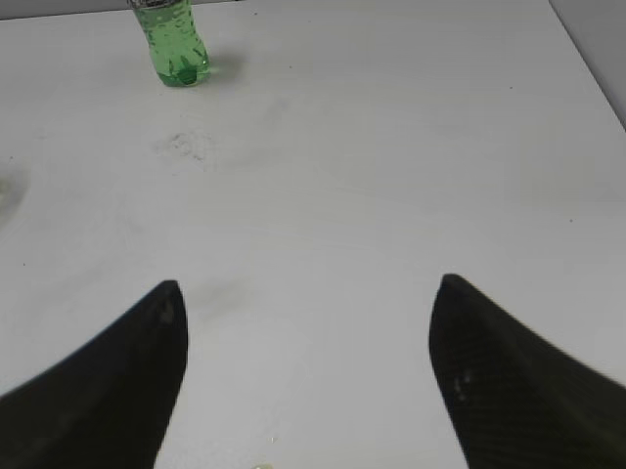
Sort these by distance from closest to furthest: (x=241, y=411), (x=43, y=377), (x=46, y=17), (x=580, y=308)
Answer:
(x=43, y=377) < (x=241, y=411) < (x=580, y=308) < (x=46, y=17)

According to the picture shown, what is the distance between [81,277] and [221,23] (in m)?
0.36

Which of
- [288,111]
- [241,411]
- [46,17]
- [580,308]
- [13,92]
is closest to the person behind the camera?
[241,411]

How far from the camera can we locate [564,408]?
6.8 centimetres

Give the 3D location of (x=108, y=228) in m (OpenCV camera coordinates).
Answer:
(-0.184, 0.010, 0.428)

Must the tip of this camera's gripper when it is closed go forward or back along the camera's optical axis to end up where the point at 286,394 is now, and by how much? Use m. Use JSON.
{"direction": "forward", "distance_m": 0.214}

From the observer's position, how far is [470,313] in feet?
0.33

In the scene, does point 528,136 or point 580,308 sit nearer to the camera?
point 580,308

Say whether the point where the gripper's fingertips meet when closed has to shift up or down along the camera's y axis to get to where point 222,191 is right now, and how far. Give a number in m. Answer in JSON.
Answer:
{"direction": "up", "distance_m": 0.048}

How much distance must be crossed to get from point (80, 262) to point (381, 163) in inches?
11.00

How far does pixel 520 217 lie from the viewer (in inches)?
16.09

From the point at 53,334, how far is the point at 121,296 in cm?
5.5

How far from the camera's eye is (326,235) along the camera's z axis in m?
0.41

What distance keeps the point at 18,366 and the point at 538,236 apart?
0.42 metres

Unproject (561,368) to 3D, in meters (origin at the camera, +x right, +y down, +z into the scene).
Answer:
(0.041, 0.025, 0.080)

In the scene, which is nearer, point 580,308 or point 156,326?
point 156,326

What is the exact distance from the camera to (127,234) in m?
0.42

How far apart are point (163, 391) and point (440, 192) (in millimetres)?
361

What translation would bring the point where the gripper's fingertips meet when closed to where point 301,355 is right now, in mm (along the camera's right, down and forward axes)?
(-9, 76, 229)

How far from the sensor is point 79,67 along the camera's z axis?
0.57 meters

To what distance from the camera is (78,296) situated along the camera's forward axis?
15.33 inches

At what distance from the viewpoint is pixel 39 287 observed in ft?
1.30

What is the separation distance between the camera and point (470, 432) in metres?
0.10

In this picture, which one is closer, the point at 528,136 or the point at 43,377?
the point at 43,377

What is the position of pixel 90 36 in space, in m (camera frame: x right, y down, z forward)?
(-0.280, -0.225, 0.604)

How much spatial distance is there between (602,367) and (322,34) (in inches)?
17.55

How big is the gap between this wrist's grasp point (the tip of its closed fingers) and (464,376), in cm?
3.9
